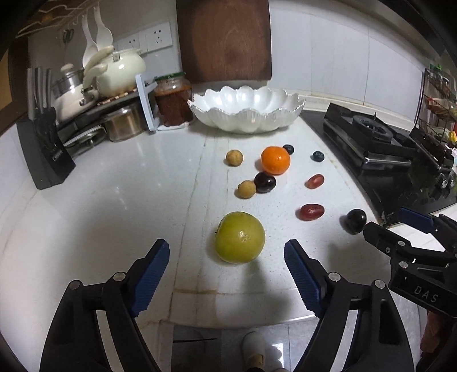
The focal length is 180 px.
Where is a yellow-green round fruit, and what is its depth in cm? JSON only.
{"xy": [240, 235], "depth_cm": 13.9}
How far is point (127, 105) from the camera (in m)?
0.367
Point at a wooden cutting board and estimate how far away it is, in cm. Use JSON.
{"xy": [240, 53], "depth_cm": 39.2}
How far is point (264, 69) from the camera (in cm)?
42.1
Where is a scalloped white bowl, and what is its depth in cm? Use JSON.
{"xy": [276, 112], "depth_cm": 28.7}
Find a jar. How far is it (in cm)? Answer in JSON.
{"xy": [172, 92], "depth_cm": 36.4}
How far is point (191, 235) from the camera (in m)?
0.194
